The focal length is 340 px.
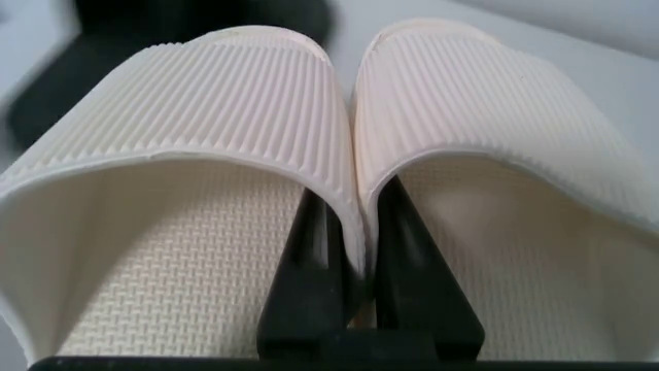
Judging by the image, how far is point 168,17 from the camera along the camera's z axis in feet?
0.95

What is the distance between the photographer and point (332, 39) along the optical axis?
34.3cm

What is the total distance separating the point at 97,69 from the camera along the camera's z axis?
0.26 m

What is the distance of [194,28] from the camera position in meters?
0.29
